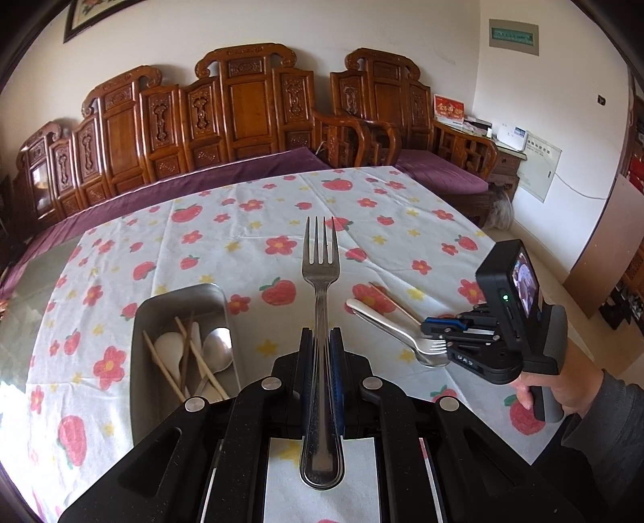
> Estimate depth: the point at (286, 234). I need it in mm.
449 mm
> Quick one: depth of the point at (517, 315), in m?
0.149 m
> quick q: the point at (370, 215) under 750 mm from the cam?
Yes
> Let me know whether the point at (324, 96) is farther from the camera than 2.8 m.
No
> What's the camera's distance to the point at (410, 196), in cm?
59.0 cm
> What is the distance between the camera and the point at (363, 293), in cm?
35.0 cm
